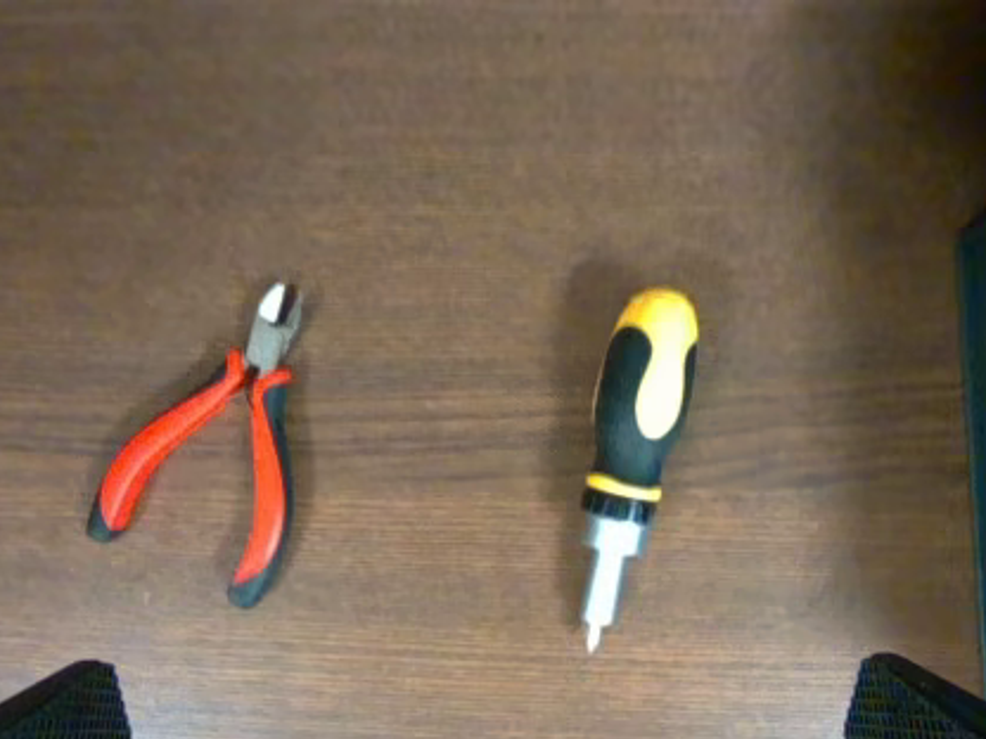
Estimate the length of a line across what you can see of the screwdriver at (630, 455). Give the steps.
Physical size ≈ 12.3 cm
Edge pixels: (591, 653), (663, 290)
Size in pixels = sqrt((663 - 591)^2 + (653 - 290)^2) = 370 px
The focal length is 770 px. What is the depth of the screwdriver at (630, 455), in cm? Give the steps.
Distance = focal length * physical size / size in pixels = 770 * 12.3 / 370 = 25.6 cm
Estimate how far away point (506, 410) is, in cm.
27.0
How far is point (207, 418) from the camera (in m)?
0.27
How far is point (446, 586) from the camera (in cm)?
26.8
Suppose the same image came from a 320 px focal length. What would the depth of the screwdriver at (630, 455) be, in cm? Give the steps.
Distance = focal length * physical size / size in pixels = 320 * 12.3 / 370 = 10.6 cm
